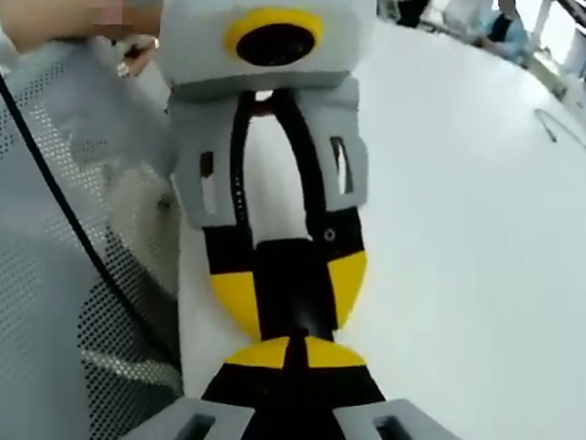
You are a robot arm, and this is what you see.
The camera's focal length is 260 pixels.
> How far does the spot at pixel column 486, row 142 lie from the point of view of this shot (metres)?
0.252
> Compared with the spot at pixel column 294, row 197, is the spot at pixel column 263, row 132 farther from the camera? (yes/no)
Yes.
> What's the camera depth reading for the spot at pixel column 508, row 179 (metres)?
0.220
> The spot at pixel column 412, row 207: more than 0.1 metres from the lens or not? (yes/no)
Yes.
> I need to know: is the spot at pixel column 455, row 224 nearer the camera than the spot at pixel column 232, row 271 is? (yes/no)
No.
